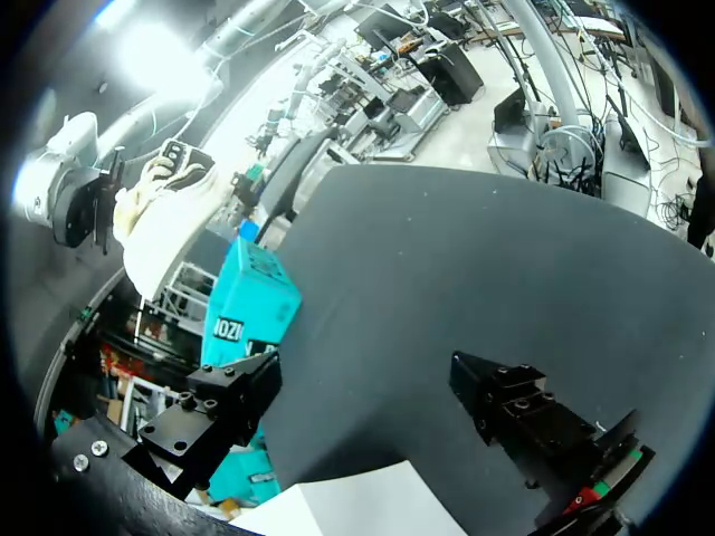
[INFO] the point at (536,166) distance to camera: 29.3 in
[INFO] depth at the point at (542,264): 7.6 in
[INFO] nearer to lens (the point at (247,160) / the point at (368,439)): the point at (368,439)
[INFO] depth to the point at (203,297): 128.9 in
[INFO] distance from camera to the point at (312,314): 18.5 in
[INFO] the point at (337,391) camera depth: 12.9 in
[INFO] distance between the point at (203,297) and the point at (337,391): 156.0 in
